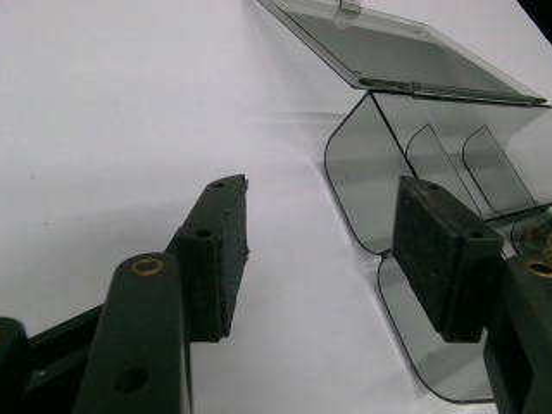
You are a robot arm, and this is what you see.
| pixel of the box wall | (363, 163) |
